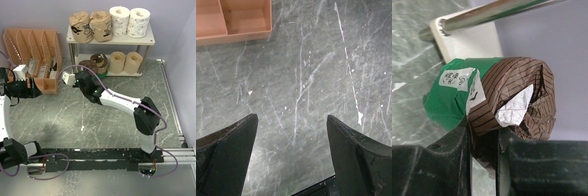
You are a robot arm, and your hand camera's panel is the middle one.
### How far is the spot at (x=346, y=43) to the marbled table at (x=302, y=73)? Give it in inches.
5.7 inches.

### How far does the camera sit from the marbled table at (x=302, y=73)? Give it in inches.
14.9 inches.

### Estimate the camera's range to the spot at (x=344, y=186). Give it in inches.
3.6 inches.

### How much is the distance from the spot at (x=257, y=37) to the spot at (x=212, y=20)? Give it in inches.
3.4 inches.

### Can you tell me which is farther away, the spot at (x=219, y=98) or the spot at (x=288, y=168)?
The spot at (x=288, y=168).

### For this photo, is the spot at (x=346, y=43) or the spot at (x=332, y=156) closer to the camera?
The spot at (x=332, y=156).

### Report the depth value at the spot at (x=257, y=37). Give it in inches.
13.1 inches.

